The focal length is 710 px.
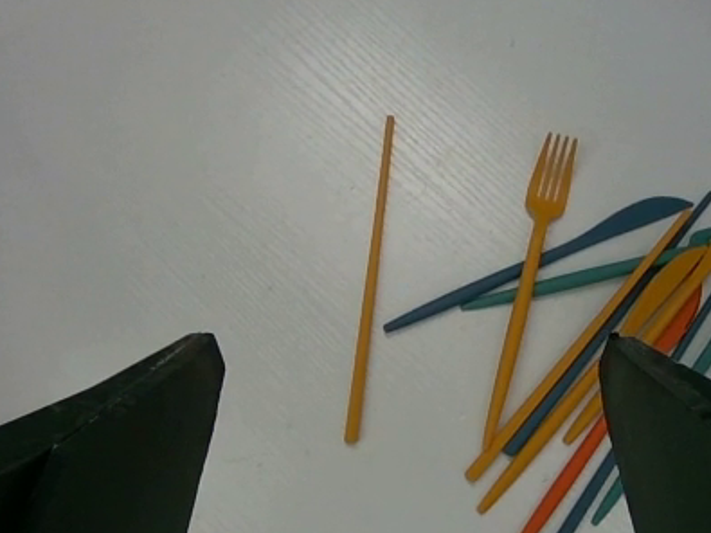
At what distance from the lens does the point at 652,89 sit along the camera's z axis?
402mm

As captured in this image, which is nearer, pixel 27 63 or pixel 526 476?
pixel 526 476

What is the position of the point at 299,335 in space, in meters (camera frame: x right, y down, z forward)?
(-0.030, 0.038, 0.399)

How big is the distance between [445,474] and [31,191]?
0.961 feet

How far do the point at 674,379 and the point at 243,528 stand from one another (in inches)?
12.52

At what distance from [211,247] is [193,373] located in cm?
28.7

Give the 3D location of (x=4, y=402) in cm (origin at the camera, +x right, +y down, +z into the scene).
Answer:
(-19.6, 7.6, 41.2)

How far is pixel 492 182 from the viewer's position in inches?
15.85

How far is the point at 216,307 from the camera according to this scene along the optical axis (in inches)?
16.06

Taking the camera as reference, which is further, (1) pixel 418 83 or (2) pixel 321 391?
(1) pixel 418 83

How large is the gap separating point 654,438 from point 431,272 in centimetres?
28.5

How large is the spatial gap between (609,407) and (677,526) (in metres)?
0.040

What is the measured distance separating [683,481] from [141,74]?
41.4 centimetres

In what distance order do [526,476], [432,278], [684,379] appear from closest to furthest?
1. [684,379]
2. [526,476]
3. [432,278]

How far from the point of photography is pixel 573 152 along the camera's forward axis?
39.9 centimetres

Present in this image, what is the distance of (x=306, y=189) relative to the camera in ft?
1.362

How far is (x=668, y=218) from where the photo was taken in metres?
0.387

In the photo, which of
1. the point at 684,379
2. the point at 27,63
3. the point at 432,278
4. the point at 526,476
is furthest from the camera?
the point at 27,63

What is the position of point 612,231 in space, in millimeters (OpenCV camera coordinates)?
(144, -20, 388)

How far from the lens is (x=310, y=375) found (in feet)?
1.292

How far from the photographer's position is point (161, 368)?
0.123 m

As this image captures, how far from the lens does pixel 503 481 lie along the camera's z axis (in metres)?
0.368
